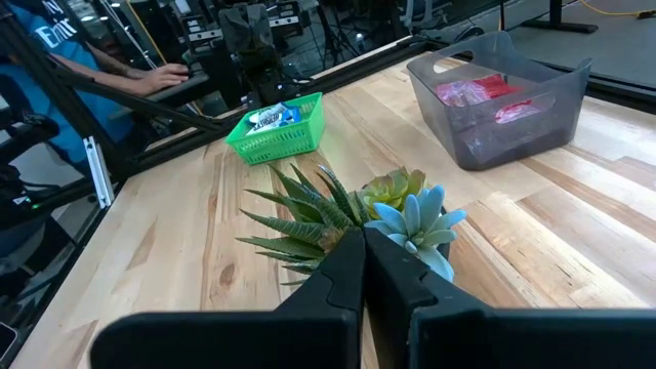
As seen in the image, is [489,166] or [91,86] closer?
[489,166]

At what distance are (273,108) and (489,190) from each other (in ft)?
1.27

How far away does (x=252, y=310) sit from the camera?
30.4cm

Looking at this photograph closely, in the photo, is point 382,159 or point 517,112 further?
point 382,159

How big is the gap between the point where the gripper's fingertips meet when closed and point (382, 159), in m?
0.34

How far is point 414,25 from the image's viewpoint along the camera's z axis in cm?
331.3

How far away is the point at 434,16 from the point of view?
11.153 feet

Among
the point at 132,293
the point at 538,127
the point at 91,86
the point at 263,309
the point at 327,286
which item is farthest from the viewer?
the point at 91,86

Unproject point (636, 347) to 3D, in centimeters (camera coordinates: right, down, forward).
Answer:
(3.3, 1.8, 3.6)

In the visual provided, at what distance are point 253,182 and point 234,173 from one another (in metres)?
0.07

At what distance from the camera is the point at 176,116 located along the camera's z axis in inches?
27.17

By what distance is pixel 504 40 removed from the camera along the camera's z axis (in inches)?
16.70

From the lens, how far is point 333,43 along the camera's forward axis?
141.00 inches

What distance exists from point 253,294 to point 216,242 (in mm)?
119

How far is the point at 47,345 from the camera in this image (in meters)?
0.36

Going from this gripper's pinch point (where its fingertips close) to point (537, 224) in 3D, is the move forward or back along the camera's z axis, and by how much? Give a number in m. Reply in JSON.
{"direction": "forward", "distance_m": 0.167}

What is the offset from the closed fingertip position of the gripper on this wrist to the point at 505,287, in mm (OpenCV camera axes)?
(115, 57, 132)

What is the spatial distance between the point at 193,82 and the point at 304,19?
2.203ft

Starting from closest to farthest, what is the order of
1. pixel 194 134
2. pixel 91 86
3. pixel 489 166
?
pixel 489 166 < pixel 91 86 < pixel 194 134

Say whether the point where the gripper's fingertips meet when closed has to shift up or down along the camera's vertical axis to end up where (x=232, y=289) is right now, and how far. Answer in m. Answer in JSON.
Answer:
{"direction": "down", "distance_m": 0.088}

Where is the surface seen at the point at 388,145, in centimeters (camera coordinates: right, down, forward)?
(7.6, -5.4, 46.2)

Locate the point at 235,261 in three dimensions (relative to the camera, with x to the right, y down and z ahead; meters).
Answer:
(-0.110, 0.087, 0.369)

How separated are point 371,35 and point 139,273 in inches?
144.70

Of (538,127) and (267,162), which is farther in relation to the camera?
(267,162)

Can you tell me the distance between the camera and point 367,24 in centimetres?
356.6

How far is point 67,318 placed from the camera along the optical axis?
1.264 ft

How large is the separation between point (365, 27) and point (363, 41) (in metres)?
0.15
